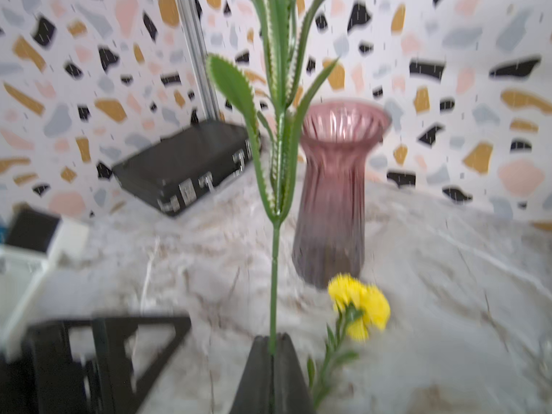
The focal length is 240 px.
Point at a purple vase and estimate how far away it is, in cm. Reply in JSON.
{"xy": [333, 126], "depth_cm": 26.4}
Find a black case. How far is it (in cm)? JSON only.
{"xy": [173, 172], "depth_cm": 49.0}
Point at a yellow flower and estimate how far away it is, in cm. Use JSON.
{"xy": [347, 290], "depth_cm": 28.6}
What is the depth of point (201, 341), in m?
0.308
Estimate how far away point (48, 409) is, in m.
0.143
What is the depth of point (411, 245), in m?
0.385
